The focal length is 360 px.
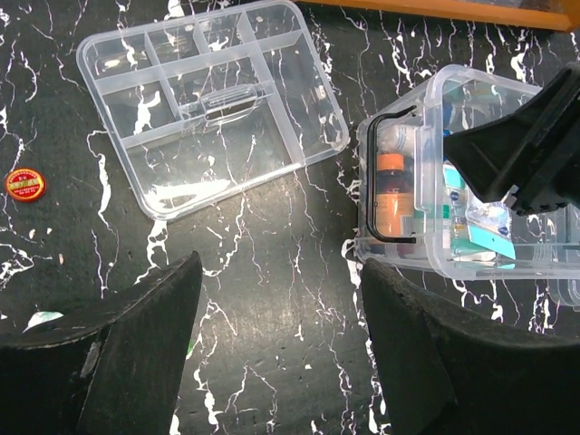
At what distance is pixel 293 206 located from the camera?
34.9cm

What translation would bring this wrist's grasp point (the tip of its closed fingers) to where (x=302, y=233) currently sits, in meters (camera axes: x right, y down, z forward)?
(0.020, -0.006, 0.202)

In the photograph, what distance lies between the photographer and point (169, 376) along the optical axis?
0.111m

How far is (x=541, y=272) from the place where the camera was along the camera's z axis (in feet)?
0.990

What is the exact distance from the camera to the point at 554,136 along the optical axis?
224 millimetres

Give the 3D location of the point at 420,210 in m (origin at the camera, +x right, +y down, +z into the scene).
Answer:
(0.103, -0.007, 0.266)

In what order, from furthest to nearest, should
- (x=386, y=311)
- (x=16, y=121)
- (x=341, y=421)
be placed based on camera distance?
(x=341, y=421), (x=16, y=121), (x=386, y=311)

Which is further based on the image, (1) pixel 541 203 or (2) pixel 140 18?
(2) pixel 140 18

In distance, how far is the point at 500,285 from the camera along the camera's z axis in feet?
1.431

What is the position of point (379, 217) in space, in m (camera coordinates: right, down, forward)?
(0.091, -0.002, 0.340)

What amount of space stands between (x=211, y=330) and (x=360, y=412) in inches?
7.05

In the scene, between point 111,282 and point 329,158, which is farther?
point 329,158

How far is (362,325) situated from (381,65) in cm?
28.5

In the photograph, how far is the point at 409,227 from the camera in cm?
33.6

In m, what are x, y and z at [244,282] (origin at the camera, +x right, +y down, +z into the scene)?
(-0.036, 0.057, 0.328)

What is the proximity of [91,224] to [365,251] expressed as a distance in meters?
0.249

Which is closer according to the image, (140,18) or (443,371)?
(443,371)

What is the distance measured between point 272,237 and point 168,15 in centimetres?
22.4

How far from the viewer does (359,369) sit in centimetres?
36.3

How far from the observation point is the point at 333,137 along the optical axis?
36.9 centimetres

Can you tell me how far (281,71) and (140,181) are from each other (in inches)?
6.85

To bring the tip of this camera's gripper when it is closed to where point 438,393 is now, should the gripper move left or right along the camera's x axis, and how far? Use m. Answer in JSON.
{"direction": "right", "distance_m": 0.035}

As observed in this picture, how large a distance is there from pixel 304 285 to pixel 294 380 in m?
0.090

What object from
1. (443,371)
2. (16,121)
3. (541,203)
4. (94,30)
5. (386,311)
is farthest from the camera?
(94,30)

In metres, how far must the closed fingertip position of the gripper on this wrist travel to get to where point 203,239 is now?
0.183

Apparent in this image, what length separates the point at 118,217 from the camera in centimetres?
29.6

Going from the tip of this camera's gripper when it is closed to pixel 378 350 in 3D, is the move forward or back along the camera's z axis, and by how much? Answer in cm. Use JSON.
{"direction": "back", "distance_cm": 2.8}
